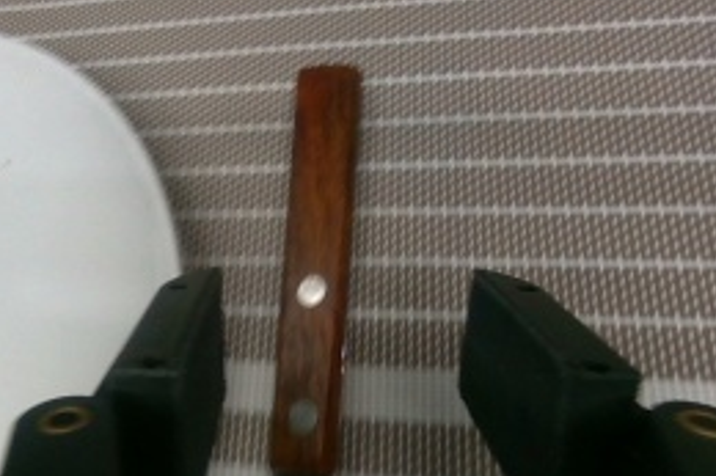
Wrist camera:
Along the camera's viewing axis, the brown wooden utensil handle at (318, 265) is 132 mm out.
From the image, the width of the brown wooden utensil handle at (318, 265) is estimated at 14 mm.
The longest measurement of the brown wooden utensil handle at (318, 265) is around 95 mm.
A string stretched from the brown wooden utensil handle at (318, 265) to the striped placemat at (615, 130) would measure 76 mm.
